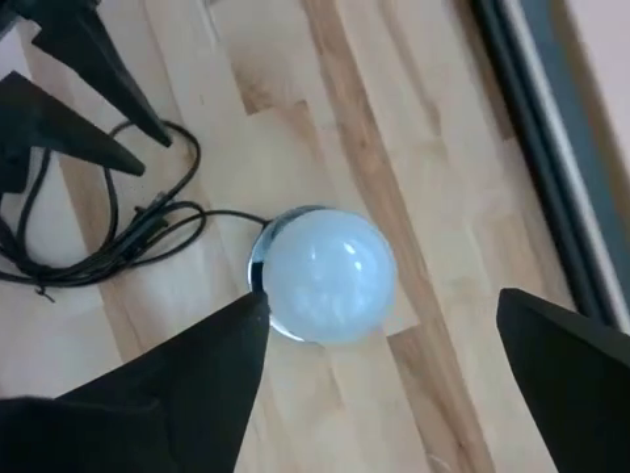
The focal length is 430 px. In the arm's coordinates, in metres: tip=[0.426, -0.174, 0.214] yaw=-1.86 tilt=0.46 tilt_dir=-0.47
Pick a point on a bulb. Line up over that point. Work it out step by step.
Bulb: at (328, 260)
Spot straight below the gripper: (366, 295)
Offset right in the picture: about -0.016 m
Offset up in the picture: about 0.014 m
Picture right, in the arm's axes = (cos(yaw), sin(yaw)) = (cos(-1.86), sin(-1.86)) = (-0.285, -0.958)
Picture up, in the arm's axes = (-sin(yaw), cos(yaw)) = (0.958, -0.285)
Move = offset right * picture right + offset up * picture up = -0.016 * (-0.285, -0.958) + 0.014 * (0.958, -0.285) = (0.018, 0.011) m
New position = tip + move = (0.426, -0.174) + (0.018, 0.011) = (0.444, -0.163) m
Distance to move = sqrt(0.018^2 + 0.011^2) = 0.021 m
Already lined up (within 0.02 m)? 0.021 >= 0.02, so no
